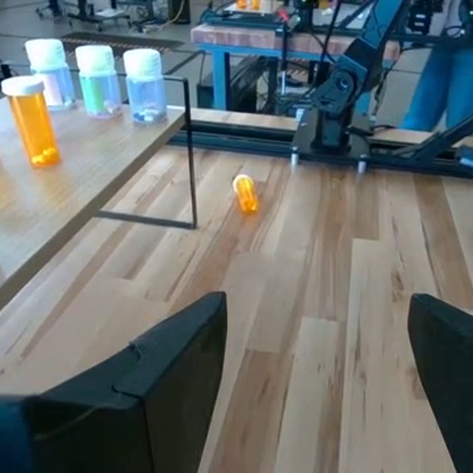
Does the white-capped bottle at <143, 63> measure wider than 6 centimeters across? no
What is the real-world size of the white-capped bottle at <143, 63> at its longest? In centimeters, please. About 6.7 centimeters.
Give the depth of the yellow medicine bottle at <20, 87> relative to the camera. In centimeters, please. The camera is 29.9 centimeters from the yellow medicine bottle at <20, 87>.
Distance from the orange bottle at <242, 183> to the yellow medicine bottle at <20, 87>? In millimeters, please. It comes to 313 millimeters.
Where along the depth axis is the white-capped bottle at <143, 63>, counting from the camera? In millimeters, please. About 393 millimeters from the camera.
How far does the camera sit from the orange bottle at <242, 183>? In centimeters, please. Around 58.4 centimeters.
